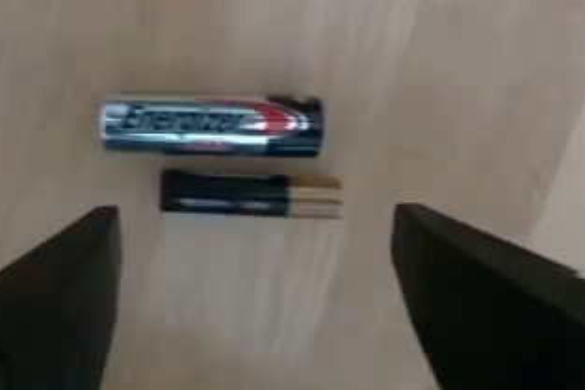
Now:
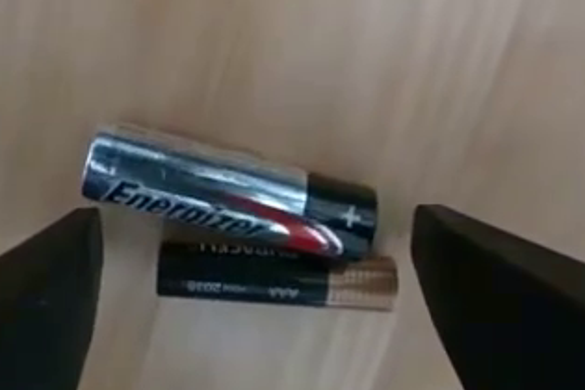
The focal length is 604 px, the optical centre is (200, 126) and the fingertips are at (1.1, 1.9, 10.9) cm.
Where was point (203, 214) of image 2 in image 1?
[193, 142]
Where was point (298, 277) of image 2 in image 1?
[266, 192]
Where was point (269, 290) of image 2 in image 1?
[245, 204]
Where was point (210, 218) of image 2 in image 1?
[198, 144]
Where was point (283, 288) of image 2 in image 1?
[255, 202]
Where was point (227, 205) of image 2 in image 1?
[209, 130]
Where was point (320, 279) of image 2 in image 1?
[283, 193]
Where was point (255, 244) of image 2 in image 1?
[233, 166]
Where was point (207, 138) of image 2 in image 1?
[190, 92]
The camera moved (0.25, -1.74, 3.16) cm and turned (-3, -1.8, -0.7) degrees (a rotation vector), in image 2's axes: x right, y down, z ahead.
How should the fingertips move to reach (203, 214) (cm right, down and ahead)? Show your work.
In image 1: (193, 142)
Lens distortion: small
With the camera's turn undone = (193, 142) rotated by (3, 1.8, 0.7) degrees = (212, 110)
Disparity in y = 110 - 214 = -104 px
Pixels from centre = 110 - 126 = -16 px
Depth = (focal length * move down - pixels from centre * move ahead) / disparity = (604 * (-1.74) - (-16) * 3.16) / (-104) = (-1050.96 - (-50.56)) / (-104) = -1000.4 / (-104) = 9.6 cm
Right of the camera = (x - centre x) * depth / focal length = (203 - 200) * 9.6 / 604 = 0.0 cm
Down from the camera = (y - centre y) * depth / focal length = (214 - 126) * 9.6 / 604 = 1.4 cm
Offset = (right, down, depth) - fingertips = (0.0, 1.4, 9.6) - (1.1, 1.9, 10.9) = (-1.1, -0.5, -1.3) cm
Would the fingertips close on that exact spot? yes
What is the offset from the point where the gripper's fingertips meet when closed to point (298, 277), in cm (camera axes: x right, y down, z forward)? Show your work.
In image 1: (266, 192)
Lens distortion: small
With the camera's turn undone = (266, 192) rotated by (3, 1.8, 0.7) degrees = (284, 161)
Disparity in y = 161 - 277 = -116 px
Pixels from centre = 161 - 126 = 35 px
Depth = (focal length * move down - pixels from centre * move ahead) / disparity = (604 * (-1.74) - 35 * 3.16) / (-116) = (-1050.96 - 110.6) / (-116) = -1161.56 / (-116) = 10.0 cm
Right of the camera = (x - centre x) * depth / focal length = (298 - 200) * 10.0 / 604 = 1.6 cm
Down from the camera = (y - centre y) * depth / focal length = (277 - 126) * 10.0 / 604 = 2.5 cm
Offset = (right, down, depth) - fingertips = (1.6, 2.5, 10.0) - (1.1, 1.9, 10.9) = (0.5, 0.6, -0.9) cm
Would the fingertips close on that exact spot? yes
